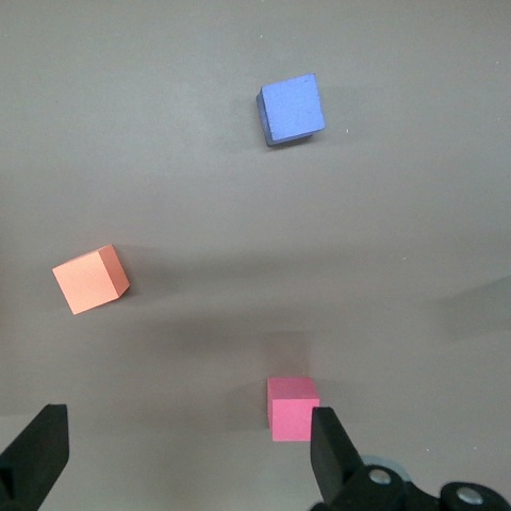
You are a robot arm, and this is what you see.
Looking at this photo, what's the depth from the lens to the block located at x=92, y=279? 47.7 cm
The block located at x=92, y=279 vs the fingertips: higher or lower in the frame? Higher
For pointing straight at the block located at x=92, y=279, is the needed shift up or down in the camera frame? Up
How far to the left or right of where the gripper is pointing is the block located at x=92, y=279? 13.5 cm left
